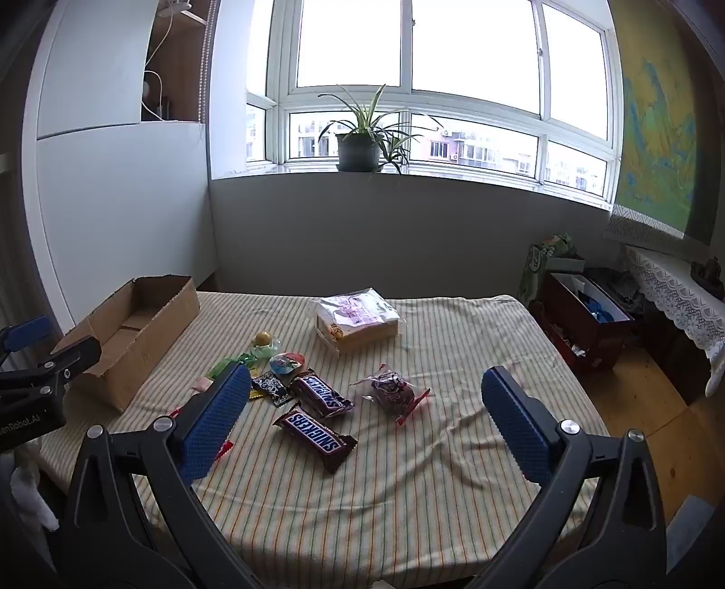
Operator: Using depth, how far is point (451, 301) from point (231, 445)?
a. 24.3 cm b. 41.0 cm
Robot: b
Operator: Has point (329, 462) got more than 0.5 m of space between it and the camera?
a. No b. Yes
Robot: a
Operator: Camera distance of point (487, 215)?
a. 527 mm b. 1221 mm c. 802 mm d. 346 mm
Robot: c
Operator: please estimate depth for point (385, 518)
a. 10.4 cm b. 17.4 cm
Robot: b
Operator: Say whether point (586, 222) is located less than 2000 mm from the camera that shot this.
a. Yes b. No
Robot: a
